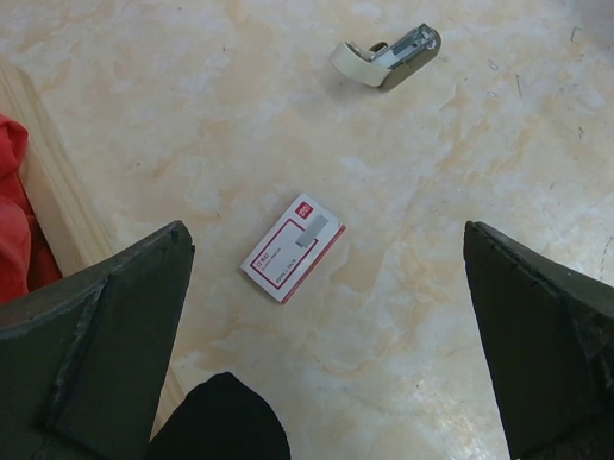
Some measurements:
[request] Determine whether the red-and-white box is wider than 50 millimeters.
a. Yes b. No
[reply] b
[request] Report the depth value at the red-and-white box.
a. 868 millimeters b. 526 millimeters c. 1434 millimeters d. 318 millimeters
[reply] d
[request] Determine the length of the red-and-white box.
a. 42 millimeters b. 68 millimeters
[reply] b
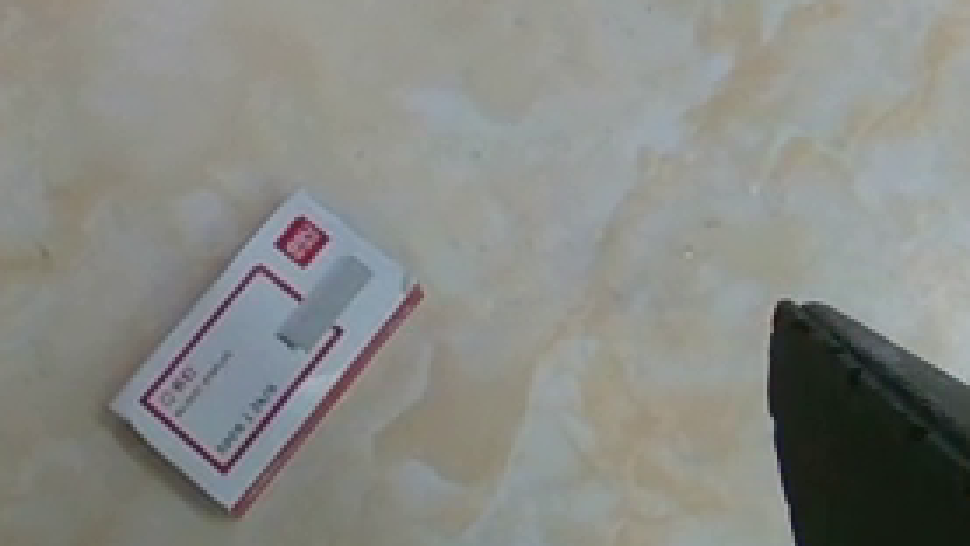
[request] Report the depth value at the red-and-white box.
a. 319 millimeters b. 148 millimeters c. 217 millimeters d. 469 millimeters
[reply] a
